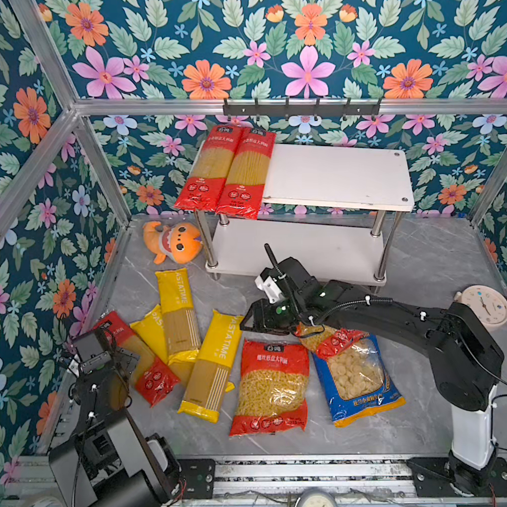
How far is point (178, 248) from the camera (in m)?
1.052
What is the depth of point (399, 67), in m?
0.882
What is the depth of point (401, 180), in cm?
82.2
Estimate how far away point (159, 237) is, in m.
1.092
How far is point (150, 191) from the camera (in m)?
1.189
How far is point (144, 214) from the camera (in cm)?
127.6
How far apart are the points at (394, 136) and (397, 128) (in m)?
0.025
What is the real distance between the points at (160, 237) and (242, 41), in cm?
57.4
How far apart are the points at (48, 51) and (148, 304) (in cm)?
65.3
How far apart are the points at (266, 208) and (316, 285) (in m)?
0.582
